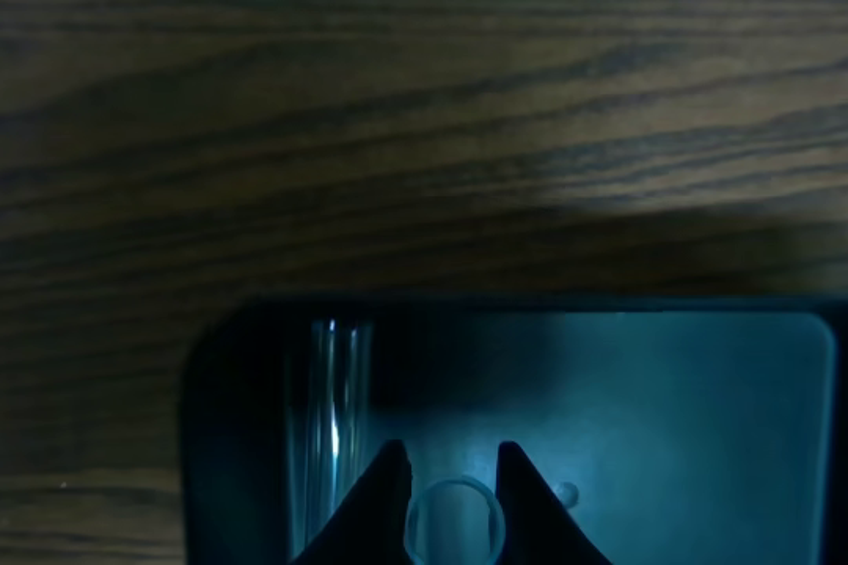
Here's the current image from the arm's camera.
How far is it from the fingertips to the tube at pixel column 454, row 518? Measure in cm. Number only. 6.9
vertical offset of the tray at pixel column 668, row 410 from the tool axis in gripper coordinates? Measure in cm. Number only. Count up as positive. -3.0
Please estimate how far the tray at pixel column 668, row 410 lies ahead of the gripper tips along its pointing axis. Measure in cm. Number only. 5.4
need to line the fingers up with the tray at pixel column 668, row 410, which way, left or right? right
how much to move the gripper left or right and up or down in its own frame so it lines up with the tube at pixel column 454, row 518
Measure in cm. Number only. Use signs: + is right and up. (-0.1, -5.8)
